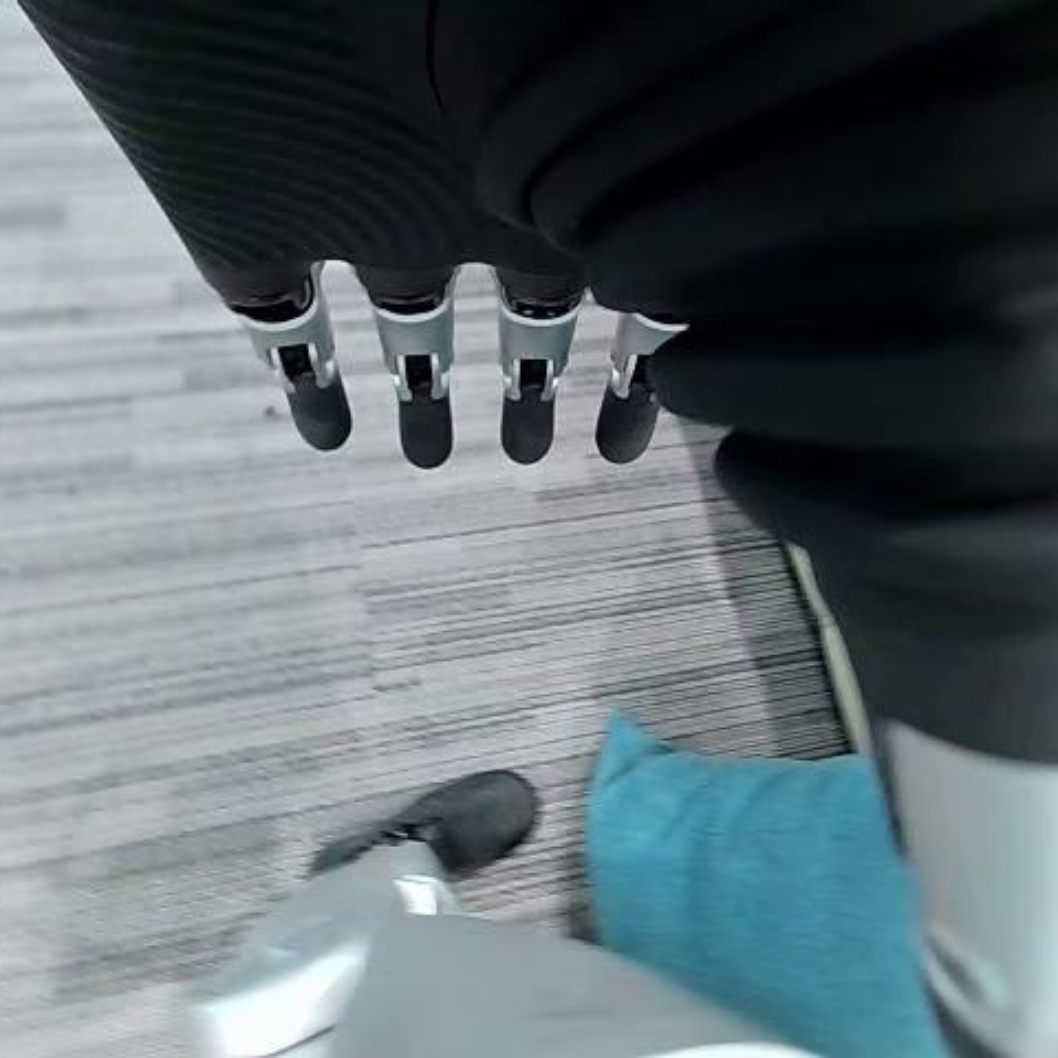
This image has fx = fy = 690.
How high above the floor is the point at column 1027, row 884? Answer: 50.3 centimeters.
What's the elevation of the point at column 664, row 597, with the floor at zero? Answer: 0.0 centimeters.
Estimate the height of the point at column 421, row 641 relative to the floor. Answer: 0.0 centimeters.
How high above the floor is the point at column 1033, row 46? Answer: 54.1 centimeters.
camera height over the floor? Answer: 56.8 centimeters.
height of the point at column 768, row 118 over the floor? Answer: 53.1 centimeters.
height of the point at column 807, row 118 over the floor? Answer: 53.2 centimeters.
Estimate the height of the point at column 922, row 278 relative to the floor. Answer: 53.0 centimeters.
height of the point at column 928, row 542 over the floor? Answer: 51.9 centimeters.
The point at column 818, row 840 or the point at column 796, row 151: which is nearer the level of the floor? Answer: The point at column 818, row 840.
